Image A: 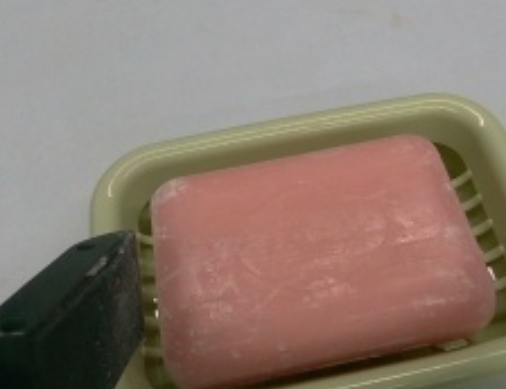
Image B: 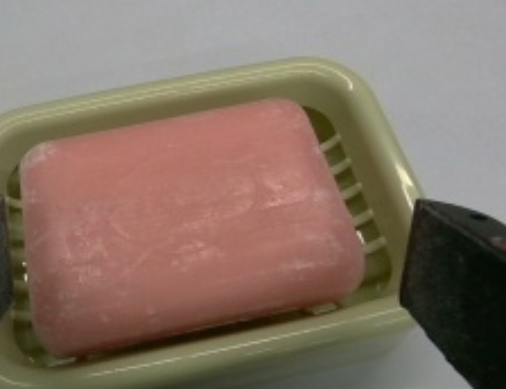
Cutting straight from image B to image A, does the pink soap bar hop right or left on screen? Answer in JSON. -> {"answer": "right"}
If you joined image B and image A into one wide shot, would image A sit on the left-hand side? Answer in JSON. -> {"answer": "yes"}
